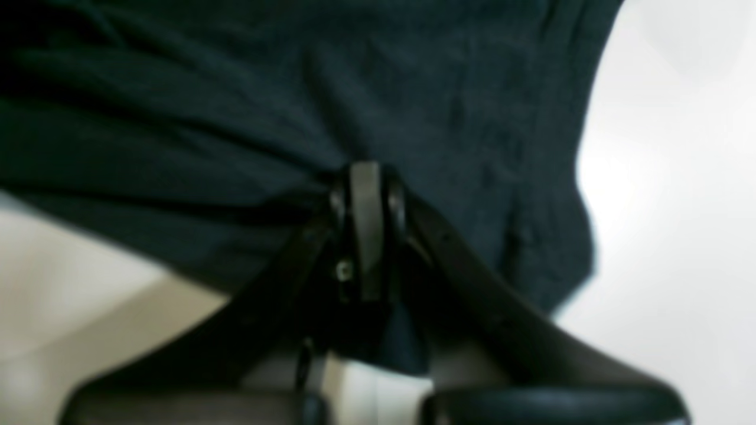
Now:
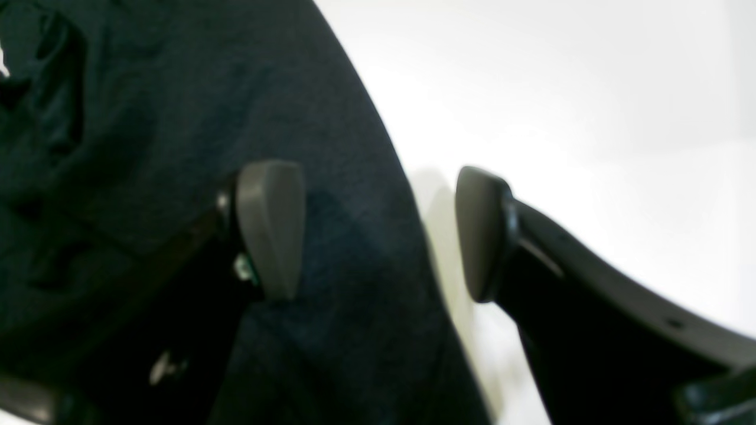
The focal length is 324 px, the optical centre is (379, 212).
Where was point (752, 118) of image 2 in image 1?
out of view
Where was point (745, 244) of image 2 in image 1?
out of view
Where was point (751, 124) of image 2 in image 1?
out of view
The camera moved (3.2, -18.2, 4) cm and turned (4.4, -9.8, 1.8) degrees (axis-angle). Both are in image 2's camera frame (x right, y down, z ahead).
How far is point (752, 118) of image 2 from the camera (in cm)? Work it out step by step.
In image 1: out of view, so can't triangulate
Depth by eye ≈ 12.1 cm
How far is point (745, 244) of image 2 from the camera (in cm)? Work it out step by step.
In image 1: out of view, so can't triangulate
Depth by eye ≈ 11.3 cm
